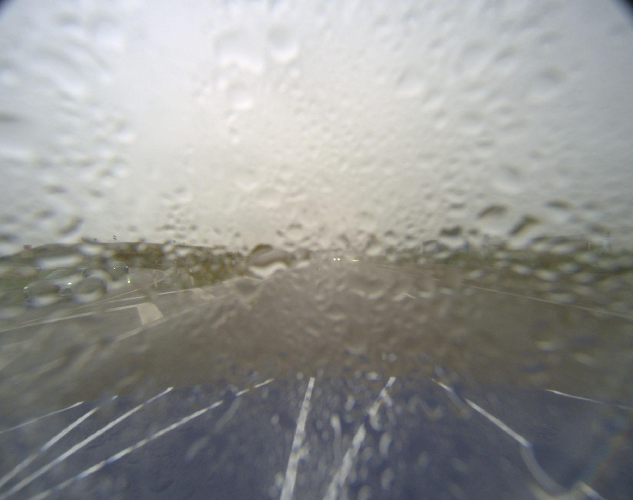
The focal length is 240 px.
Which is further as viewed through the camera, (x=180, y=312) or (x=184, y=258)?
(x=184, y=258)

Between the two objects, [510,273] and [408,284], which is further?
[408,284]

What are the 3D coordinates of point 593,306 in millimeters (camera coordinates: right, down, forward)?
(8103, 1659, 7017)

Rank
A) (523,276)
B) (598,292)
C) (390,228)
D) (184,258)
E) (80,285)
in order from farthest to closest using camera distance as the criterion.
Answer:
(184,258) → (80,285) → (523,276) → (598,292) → (390,228)

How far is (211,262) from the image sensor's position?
55285 mm

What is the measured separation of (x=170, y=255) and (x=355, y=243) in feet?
171

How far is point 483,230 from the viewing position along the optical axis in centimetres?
2926

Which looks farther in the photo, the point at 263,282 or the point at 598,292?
the point at 263,282

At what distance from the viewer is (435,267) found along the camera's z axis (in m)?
17.1

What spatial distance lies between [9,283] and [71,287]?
16.8m

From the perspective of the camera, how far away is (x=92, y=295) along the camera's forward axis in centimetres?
1304

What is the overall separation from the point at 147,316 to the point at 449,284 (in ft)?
45.2

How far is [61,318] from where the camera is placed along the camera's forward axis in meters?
7.33

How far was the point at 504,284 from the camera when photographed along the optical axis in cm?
1060

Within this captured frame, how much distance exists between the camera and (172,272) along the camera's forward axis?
1149 inches

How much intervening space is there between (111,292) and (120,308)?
8.10 m

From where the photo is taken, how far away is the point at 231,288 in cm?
1280

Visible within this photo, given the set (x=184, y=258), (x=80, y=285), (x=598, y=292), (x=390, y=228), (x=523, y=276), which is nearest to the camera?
(x=390, y=228)

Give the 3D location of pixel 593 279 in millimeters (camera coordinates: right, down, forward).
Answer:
(8482, 900, 7394)

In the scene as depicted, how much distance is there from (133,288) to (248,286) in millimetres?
8177

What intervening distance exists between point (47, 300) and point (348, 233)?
592 inches

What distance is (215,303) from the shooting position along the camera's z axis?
878cm

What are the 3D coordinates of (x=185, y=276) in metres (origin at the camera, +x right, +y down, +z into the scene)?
(-13.55, 2.69, 24.10)
